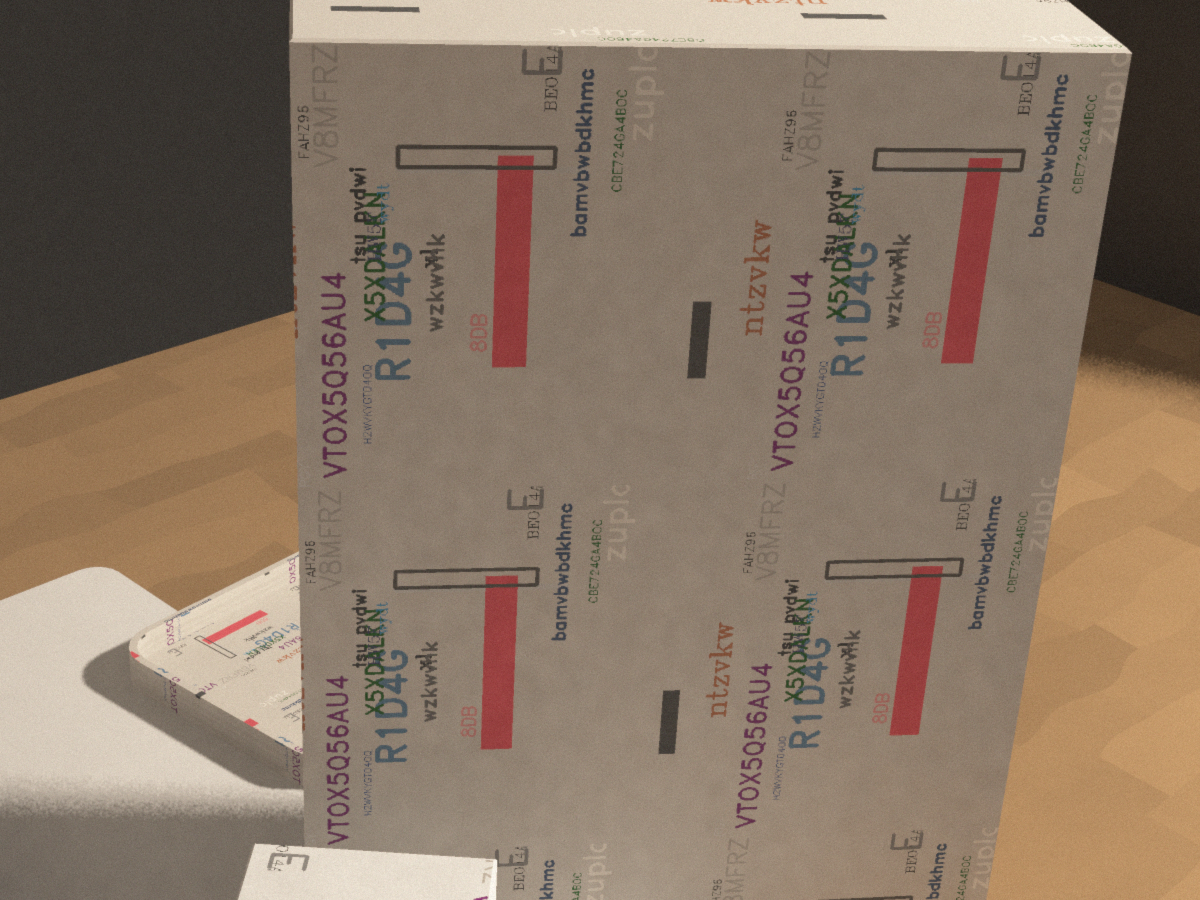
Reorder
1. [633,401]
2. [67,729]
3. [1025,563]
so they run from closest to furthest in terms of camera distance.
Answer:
[633,401], [1025,563], [67,729]

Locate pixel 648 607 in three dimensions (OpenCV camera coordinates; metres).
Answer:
(0.013, 0.042, 0.548)

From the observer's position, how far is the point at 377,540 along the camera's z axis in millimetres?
528

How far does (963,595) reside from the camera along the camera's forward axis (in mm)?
560

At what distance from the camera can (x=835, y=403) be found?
52.7 centimetres

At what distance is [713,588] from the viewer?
0.548 metres

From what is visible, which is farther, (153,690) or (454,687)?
(153,690)

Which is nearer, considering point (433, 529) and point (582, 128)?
point (582, 128)

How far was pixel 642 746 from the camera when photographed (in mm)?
569

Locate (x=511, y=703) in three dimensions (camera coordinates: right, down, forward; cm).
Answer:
(-2.4, 6.9, 55.7)

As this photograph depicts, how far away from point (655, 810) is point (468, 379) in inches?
5.77

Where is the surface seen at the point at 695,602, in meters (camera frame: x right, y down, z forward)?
(0.026, 0.041, 0.549)

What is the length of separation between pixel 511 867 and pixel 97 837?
0.141 m

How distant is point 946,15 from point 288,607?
0.357 metres

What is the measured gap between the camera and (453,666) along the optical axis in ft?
1.801

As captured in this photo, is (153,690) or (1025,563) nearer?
(1025,563)

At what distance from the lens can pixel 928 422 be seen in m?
0.533

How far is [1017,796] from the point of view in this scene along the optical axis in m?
0.682

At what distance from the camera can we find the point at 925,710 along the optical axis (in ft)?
1.889

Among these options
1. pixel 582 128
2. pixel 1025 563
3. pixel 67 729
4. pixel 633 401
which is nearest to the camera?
pixel 582 128

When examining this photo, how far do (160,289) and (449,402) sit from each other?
226.8 centimetres

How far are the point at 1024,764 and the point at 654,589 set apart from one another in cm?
21.3

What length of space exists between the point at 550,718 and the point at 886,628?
0.313 feet
